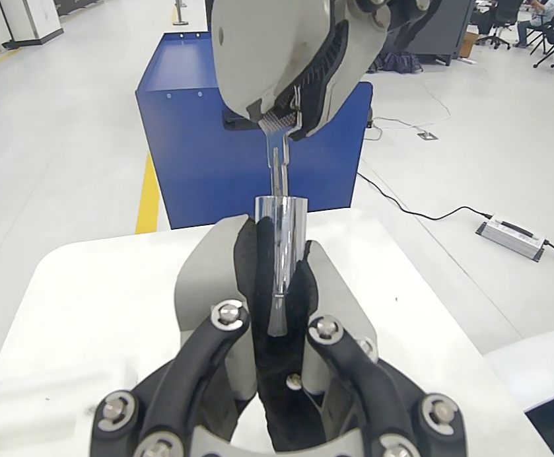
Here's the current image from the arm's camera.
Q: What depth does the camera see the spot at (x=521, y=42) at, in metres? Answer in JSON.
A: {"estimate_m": 5.153}
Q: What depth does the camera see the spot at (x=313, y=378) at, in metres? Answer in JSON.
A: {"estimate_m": 0.084}
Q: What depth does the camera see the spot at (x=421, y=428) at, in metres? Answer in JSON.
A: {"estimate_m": 0.064}
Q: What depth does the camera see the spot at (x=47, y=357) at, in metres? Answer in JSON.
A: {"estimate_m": 0.374}
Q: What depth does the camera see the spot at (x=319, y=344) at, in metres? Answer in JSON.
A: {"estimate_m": 0.080}
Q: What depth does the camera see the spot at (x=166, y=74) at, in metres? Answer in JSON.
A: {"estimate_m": 0.612}
